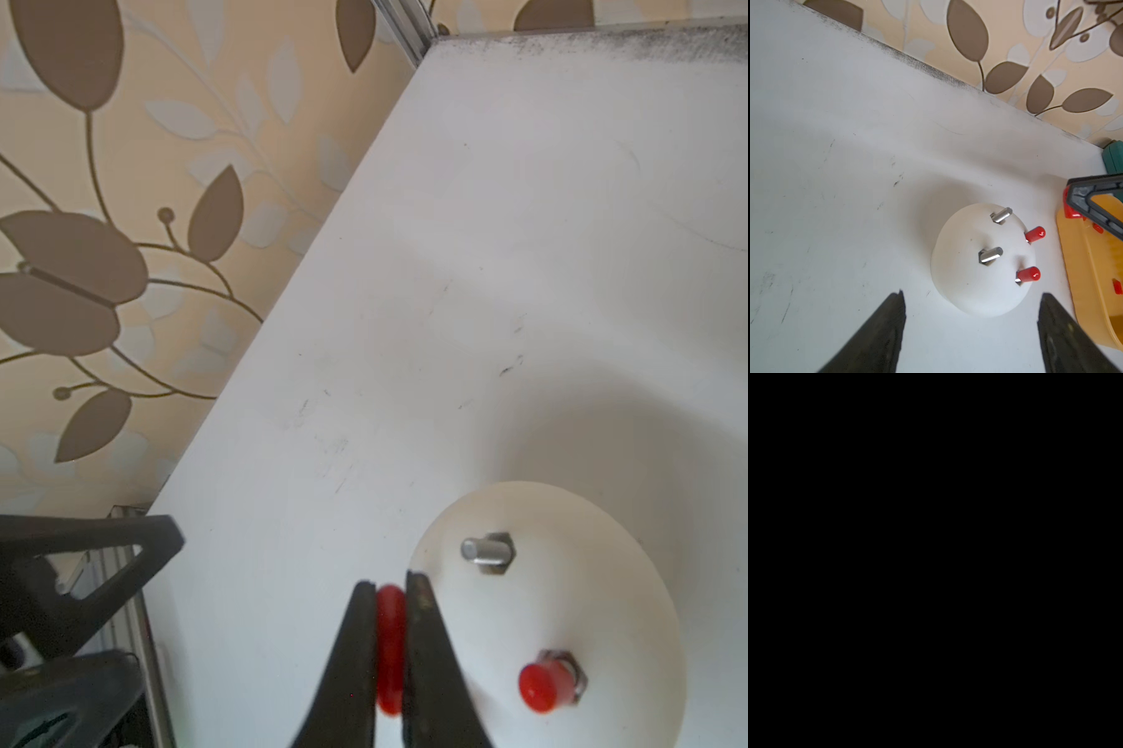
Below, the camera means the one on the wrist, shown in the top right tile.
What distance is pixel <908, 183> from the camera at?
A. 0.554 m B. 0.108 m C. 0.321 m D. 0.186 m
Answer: C. 0.321 m
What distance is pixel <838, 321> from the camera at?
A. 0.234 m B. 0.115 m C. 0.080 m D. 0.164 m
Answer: A. 0.234 m
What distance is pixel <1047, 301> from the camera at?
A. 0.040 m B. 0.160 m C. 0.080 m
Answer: C. 0.080 m
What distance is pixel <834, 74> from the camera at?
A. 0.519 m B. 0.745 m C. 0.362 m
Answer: C. 0.362 m
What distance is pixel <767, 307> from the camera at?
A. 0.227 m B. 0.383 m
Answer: A. 0.227 m
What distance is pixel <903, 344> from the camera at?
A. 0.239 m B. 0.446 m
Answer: A. 0.239 m
